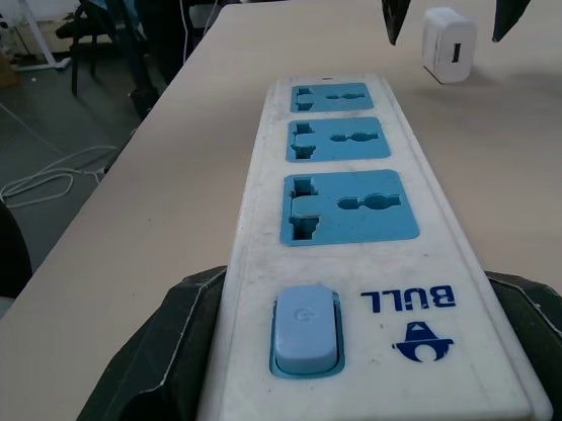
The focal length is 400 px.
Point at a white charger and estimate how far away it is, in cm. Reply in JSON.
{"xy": [449, 30], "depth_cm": 26.4}
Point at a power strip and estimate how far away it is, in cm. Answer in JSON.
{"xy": [366, 338], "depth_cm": 6.9}
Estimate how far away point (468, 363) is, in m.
0.065
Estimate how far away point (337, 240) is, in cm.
9.1
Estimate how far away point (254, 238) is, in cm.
9.4
